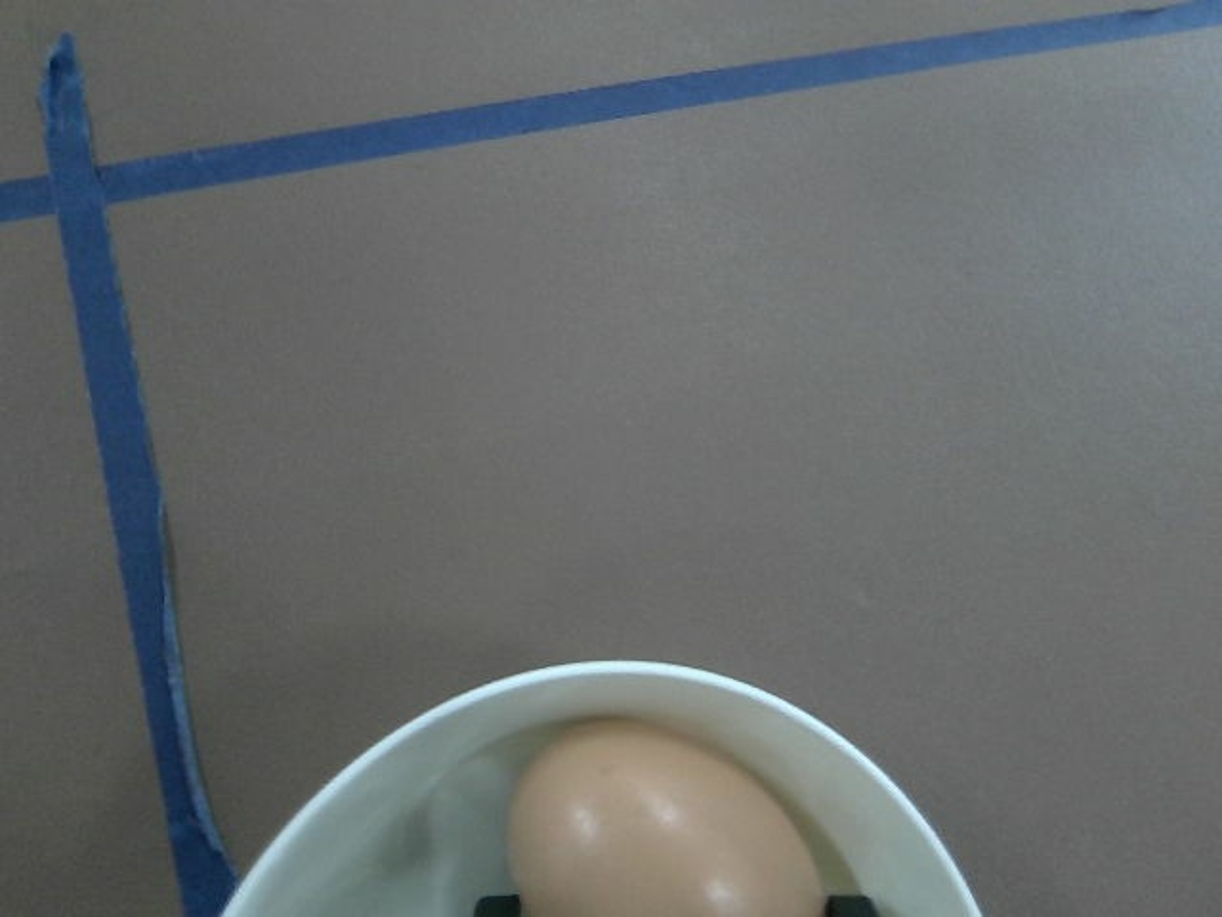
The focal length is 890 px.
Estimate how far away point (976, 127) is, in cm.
24.3
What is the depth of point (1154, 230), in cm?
24.3
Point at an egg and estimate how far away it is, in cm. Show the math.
Position in the image: (634, 820)
Endpoints: (510, 817), (789, 817)
Apparent size = 789 - 510 = 279 px
True size ~ 4.7 cm
Distance = focal length * true size / apparent size = 890 * 4.7 / 279 = 15.0 cm
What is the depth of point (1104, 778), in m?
0.193
